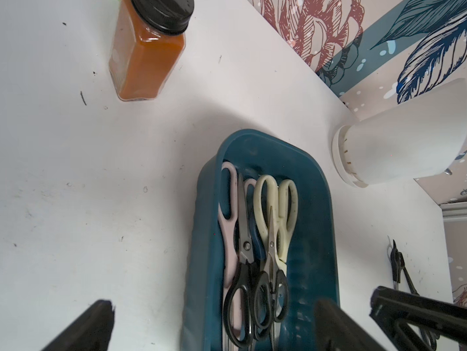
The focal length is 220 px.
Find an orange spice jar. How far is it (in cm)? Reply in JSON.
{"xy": [155, 10], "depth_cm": 14.4}
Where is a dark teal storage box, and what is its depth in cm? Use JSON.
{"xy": [261, 155], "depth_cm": 26.2}
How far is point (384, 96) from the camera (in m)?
0.508
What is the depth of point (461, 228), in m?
0.675
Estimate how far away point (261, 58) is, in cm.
36.5
